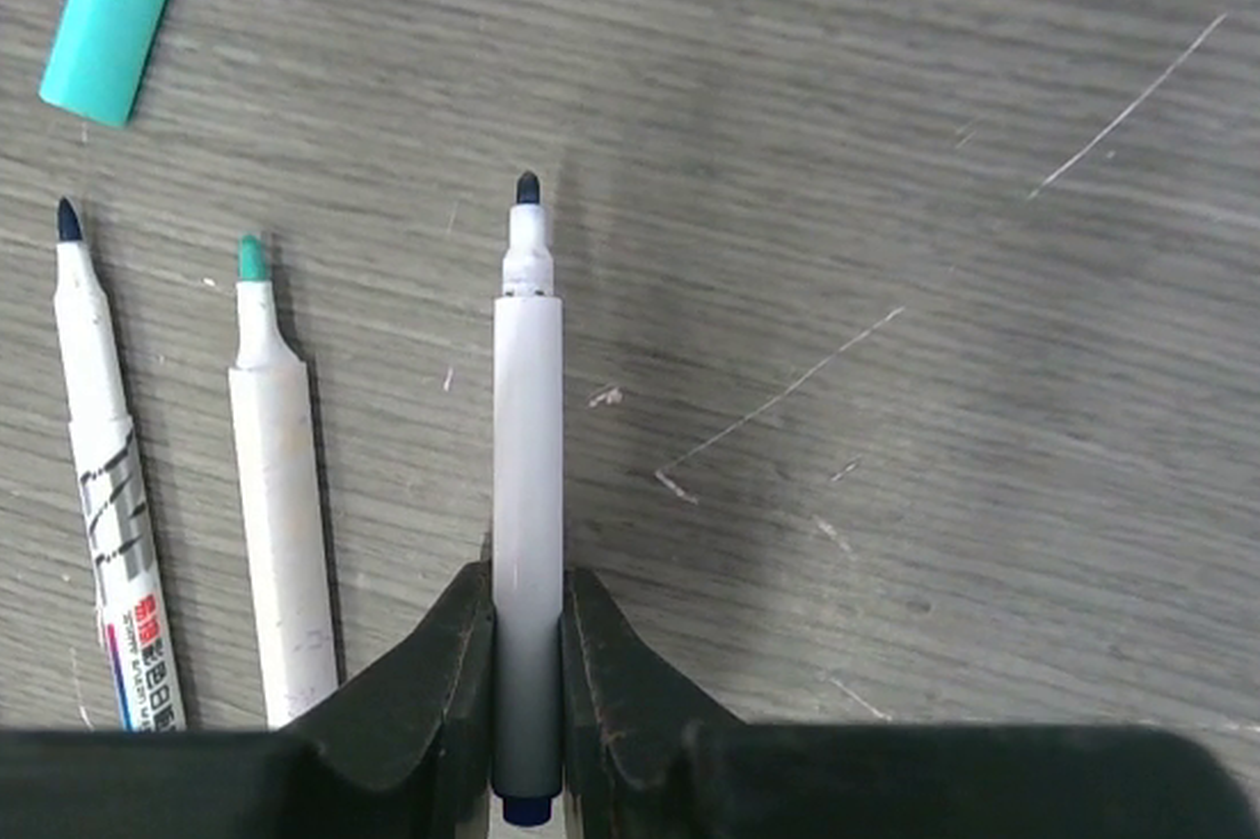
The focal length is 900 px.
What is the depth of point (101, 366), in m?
0.15
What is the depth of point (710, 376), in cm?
14.0
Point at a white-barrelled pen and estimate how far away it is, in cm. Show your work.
Pixel: (527, 378)
Edge pixels: (528, 172), (528, 826)
Apparent size = 826 - 172 = 654 px
Actual size ≈ 8.5 cm
Distance = focal length * actual size / apparent size = 900 * 8.5 / 654 = 11.7 cm
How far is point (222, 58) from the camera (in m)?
0.14
